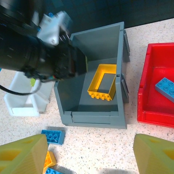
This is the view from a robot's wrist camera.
lateral correction for the blue brick seen at (172,90): right 18.4 cm
jaw tips to the blue brick seen at (172,90) forward along the tool axis: 21.0 cm
the red bin seen at (145,116) range from camera: 28.8 cm
fingers to the grey bin seen at (94,119) forward along the tool axis: 18.2 cm
